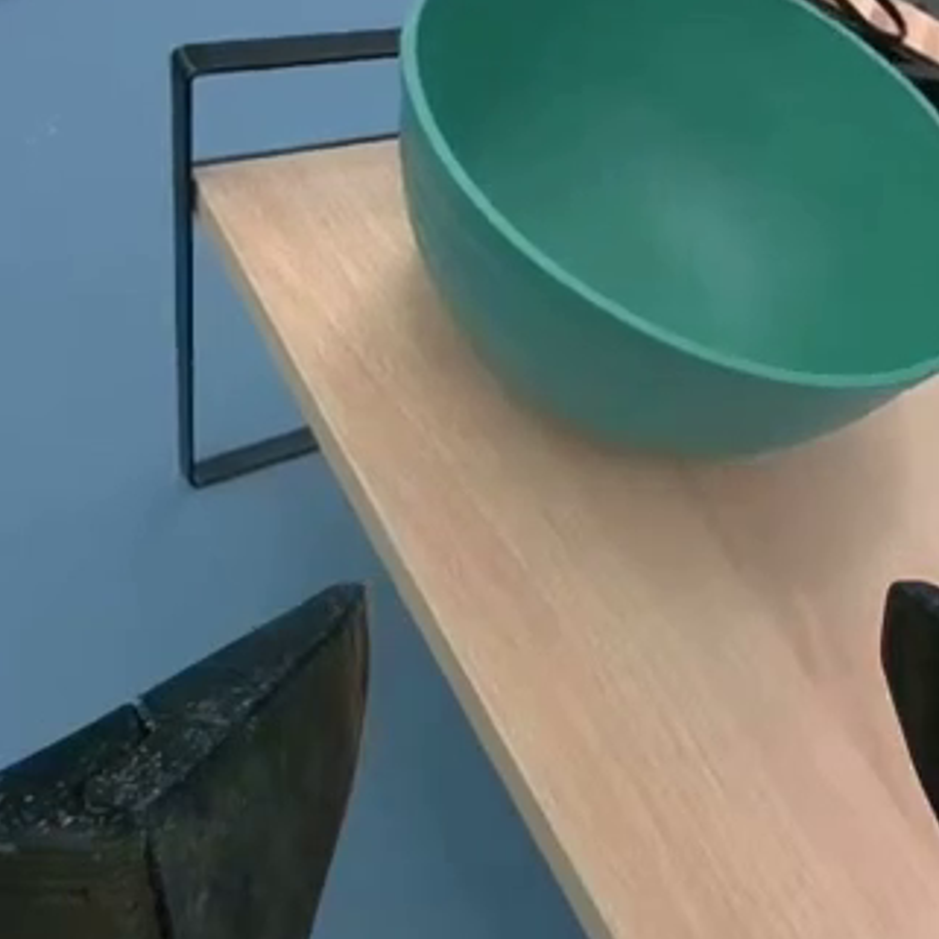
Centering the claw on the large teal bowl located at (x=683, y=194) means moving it 31 mm to the right and 34 mm up.
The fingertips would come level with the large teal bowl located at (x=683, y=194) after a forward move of 203 mm.
